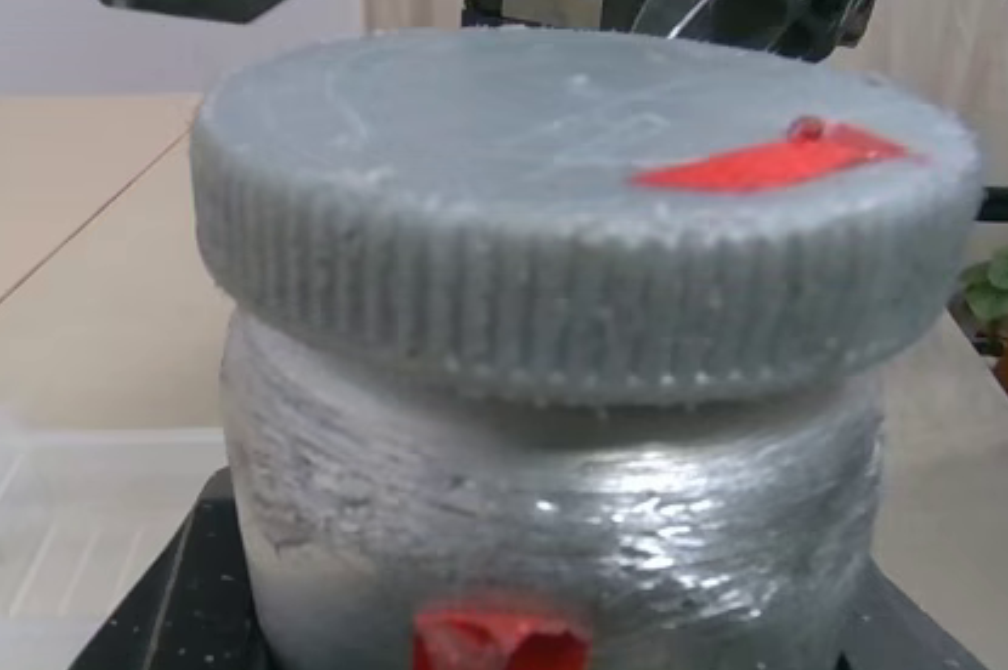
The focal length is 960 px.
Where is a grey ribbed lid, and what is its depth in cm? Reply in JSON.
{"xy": [525, 287], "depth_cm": 4.9}
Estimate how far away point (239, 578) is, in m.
0.069
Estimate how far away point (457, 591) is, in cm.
5.5
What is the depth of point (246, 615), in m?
0.066
